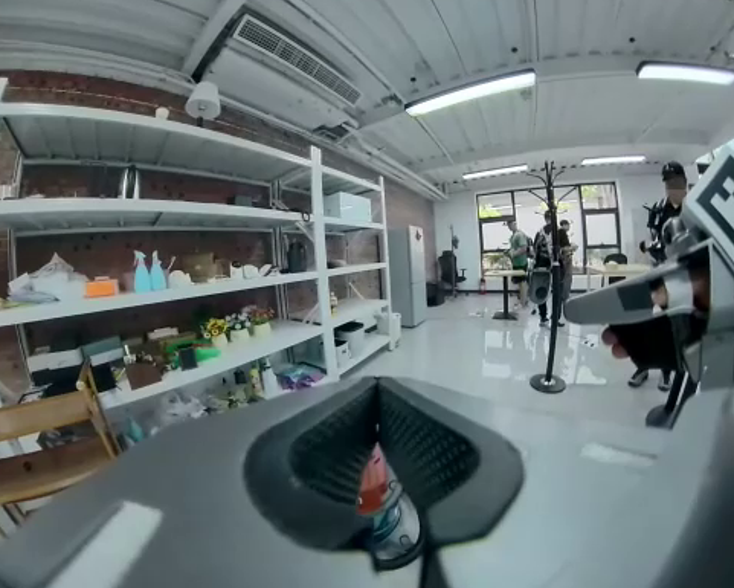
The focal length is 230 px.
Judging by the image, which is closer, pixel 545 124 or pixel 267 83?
pixel 267 83

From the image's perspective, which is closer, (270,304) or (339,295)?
(270,304)

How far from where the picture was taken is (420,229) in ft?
10.858

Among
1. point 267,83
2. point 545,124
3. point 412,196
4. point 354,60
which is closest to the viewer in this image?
point 267,83

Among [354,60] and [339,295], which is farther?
[339,295]

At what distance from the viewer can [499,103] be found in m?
1.958

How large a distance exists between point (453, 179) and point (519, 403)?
5079 mm

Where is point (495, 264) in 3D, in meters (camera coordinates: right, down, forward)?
(3.191, -0.690, 5.229)

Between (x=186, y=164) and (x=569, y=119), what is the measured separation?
4.328 metres

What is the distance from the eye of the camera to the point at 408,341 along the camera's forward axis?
9.260 ft

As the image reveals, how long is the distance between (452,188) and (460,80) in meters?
3.976

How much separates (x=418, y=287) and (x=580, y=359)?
7.209 feet

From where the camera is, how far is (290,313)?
2131 millimetres

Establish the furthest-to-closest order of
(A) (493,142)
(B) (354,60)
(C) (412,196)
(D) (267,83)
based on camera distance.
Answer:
(C) (412,196) > (A) (493,142) > (B) (354,60) > (D) (267,83)

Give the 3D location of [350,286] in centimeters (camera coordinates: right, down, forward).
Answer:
(-20.3, -9.0, 276.9)

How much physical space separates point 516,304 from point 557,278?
3029 millimetres

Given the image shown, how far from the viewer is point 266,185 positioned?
180.2 centimetres

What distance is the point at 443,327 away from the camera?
320.0 centimetres

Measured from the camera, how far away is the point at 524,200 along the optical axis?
4635mm

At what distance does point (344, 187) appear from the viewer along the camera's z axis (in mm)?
2140

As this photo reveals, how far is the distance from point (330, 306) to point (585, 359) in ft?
7.912

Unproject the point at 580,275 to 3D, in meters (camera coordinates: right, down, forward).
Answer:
(4.830, -0.328, 4.044)

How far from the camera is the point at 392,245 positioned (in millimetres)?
3177
